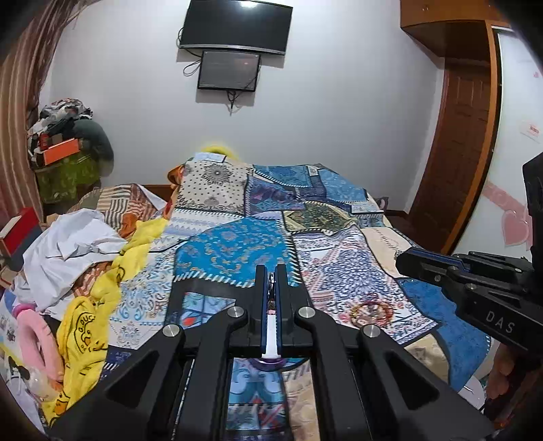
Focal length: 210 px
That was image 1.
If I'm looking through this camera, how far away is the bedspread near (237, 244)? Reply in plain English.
40.0 cm from the camera.
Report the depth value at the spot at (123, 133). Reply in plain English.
Maybe 117.9 cm.
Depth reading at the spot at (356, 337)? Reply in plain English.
The spot at (356, 337) sits about 6.6 cm away.
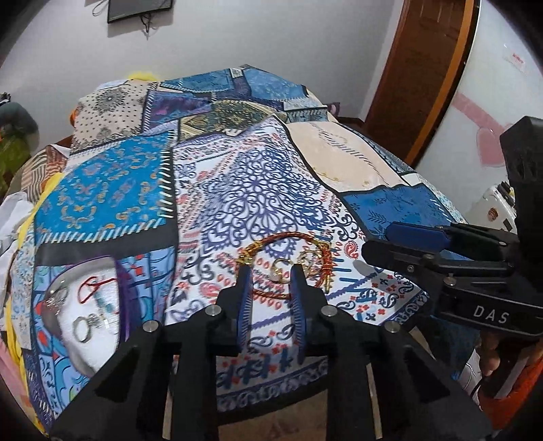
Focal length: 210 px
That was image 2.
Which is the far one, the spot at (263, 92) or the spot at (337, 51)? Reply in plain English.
I'd go with the spot at (337, 51).
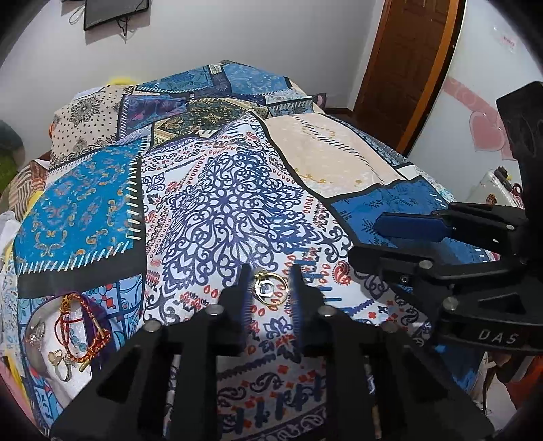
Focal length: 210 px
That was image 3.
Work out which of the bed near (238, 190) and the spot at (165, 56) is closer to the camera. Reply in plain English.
The bed near (238, 190), I think.
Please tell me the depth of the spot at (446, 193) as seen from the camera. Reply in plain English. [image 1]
Estimated at 147.6 cm.
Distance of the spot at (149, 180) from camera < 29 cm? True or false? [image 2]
true
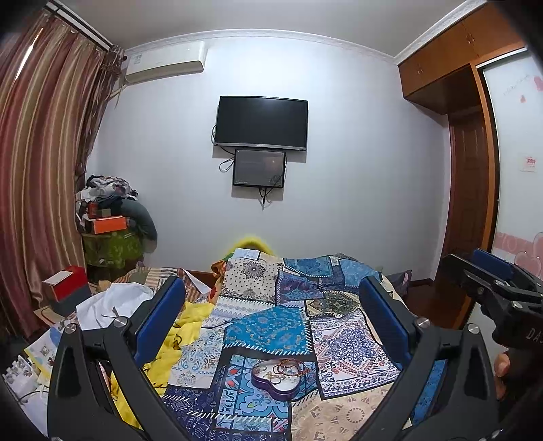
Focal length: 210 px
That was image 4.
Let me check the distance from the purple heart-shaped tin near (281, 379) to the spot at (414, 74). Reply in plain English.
It comes to 240.1 cm.
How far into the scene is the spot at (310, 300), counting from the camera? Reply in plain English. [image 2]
I'd say 8.8 cm.
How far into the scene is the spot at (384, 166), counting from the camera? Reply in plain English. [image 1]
Depth: 177.8 cm.
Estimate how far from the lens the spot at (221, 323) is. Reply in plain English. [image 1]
Somewhere near 7.1 cm.
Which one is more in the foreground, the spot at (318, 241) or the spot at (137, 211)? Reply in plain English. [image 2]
The spot at (318, 241), it seems.
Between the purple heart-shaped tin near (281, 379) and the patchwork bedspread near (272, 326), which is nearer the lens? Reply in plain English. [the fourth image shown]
The purple heart-shaped tin is in front.
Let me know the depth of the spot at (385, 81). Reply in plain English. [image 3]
That's 137.3 cm.
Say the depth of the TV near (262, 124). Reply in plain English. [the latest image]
The TV near (262, 124) sits about 151.6 cm away.
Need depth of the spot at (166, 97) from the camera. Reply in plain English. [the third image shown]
It's roughly 46.0 cm from the lens.
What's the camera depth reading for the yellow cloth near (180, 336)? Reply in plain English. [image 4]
Its depth is about 49.5 cm.
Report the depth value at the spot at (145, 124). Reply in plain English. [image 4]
It's about 152.6 cm away.
